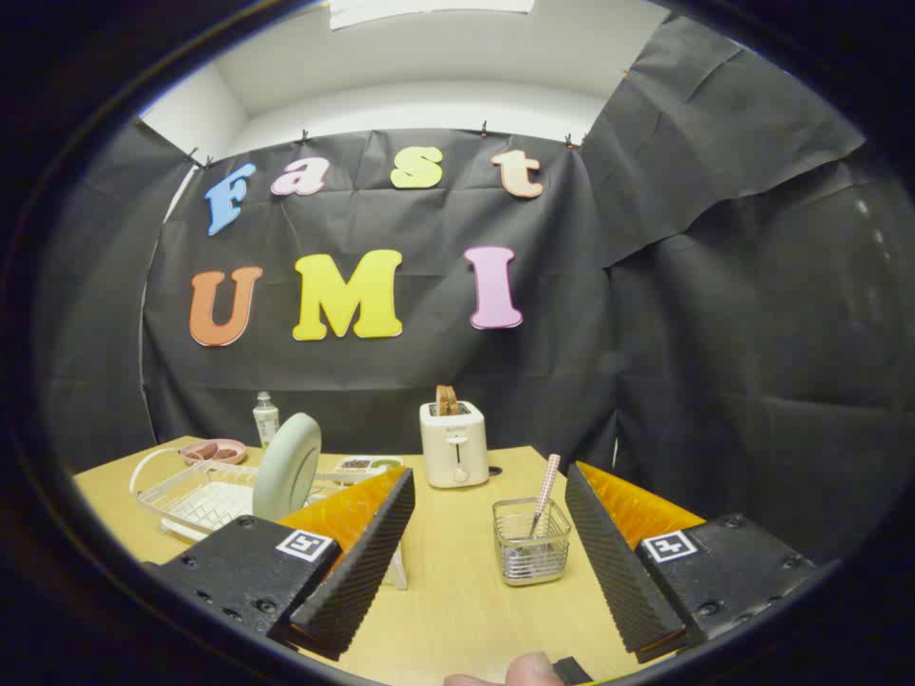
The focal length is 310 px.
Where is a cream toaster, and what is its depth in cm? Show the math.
Position in the image: (454, 443)
Opposite edges: (422, 447), (484, 441)
Span in pixels = √((484 - 422)² + (447 - 441)²) = 62 px
Physical span ≈ 11.8 cm
Depth = focal length × physical span / span in pixels = 310 × 11.8 / 62 = 59.0 cm
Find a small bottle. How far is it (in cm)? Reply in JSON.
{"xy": [266, 417], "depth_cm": 52.9}
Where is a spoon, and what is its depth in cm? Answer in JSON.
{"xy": [544, 495], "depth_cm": 32.0}
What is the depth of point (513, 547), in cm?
25.3
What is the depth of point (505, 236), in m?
0.996
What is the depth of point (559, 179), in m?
1.041
